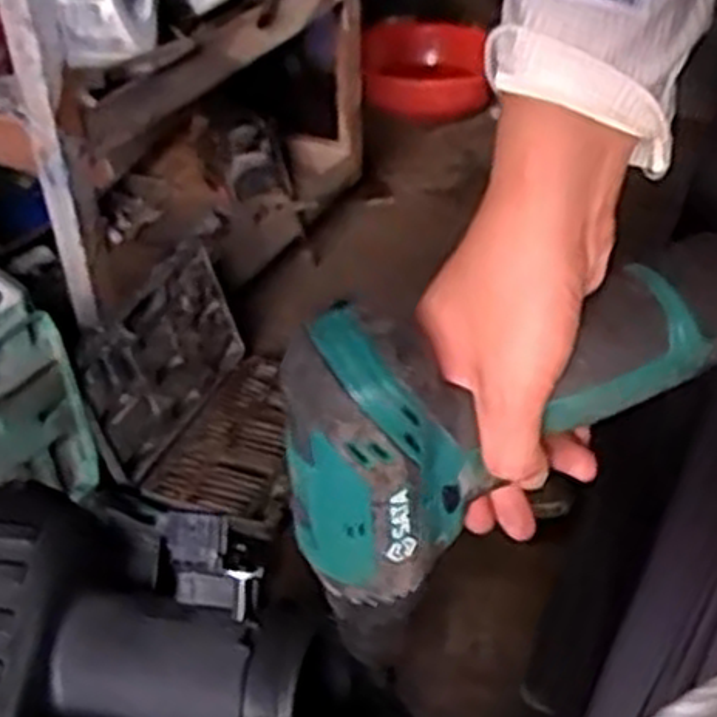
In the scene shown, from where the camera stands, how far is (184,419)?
146.3cm

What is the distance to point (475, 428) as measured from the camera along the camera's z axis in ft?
1.289

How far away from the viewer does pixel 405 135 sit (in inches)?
90.05

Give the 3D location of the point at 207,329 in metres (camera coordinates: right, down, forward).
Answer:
(-0.213, -0.039, 1.534)

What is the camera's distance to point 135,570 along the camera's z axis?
0.526 metres

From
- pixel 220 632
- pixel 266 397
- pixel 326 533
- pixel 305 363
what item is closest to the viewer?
pixel 305 363

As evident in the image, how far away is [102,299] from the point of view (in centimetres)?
134.4

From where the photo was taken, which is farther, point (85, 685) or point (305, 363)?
point (85, 685)

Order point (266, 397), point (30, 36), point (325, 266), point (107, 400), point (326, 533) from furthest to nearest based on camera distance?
point (325, 266) > point (266, 397) > point (107, 400) > point (30, 36) > point (326, 533)

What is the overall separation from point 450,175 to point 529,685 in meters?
1.332

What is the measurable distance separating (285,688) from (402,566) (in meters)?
0.078

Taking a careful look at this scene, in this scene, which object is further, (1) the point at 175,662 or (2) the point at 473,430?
(1) the point at 175,662

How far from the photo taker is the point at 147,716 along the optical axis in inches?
17.99

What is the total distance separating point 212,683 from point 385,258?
1531 millimetres

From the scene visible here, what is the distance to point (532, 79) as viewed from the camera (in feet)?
1.223

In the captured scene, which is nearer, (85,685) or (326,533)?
(326,533)

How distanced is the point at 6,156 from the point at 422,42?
4.666 feet

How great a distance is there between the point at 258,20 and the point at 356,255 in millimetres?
486

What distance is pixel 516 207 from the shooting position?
14.60 inches

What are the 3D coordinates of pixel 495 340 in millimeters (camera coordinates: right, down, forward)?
(48, -6, 375)

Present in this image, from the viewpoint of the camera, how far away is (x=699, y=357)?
16.24 inches

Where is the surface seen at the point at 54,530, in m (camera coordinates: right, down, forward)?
(-0.144, 0.081, 0.502)

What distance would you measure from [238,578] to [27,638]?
98mm
